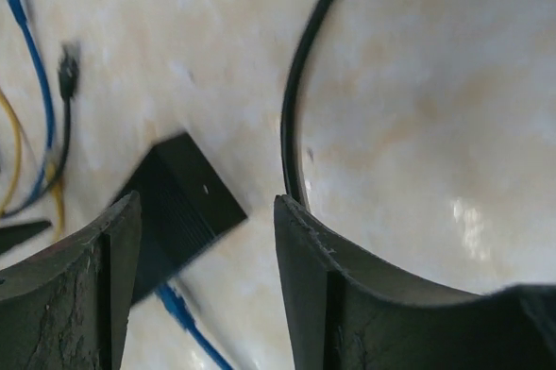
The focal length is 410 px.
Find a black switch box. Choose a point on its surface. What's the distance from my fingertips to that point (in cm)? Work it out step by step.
Where the fingertips would meet: at (207, 202), depth ≈ 14.9 cm
Black switch box: at (192, 210), depth ≈ 22.6 cm
Forward = object depth - fingertip depth = 22.6 - 14.9 = 7.7 cm
Right of the fingertips ≈ -1.1 cm
Down from the fingertips ≈ 1.5 cm
Distance = √(forward² + right² + down²) = √(7.7² + (-1.1)² + 1.5²) = 7.9 cm
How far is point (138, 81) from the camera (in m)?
0.271
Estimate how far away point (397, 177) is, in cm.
17.6
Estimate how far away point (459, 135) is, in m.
0.157
